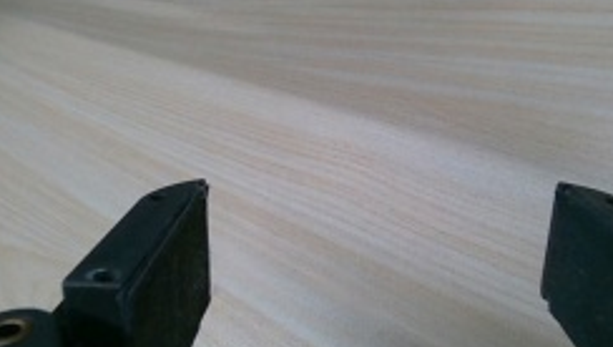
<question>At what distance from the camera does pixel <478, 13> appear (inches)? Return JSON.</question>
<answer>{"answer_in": 6.8}</answer>
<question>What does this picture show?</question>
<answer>It shows two black gripper jaws in front of a bare, pale surface with a wood-grain pattern.</answer>
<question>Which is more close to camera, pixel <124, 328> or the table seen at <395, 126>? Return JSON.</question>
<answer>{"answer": "pixel <124, 328>"}</answer>
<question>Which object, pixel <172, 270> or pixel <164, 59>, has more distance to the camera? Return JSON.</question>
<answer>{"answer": "pixel <164, 59>"}</answer>
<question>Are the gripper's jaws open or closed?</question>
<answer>The jaws are open, with a wide gap between them.</answer>
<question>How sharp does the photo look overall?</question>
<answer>Slightly soft and grainy.</answer>
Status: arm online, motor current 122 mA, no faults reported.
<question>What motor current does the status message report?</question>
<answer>The reported motor current is 122 mA.</answer>
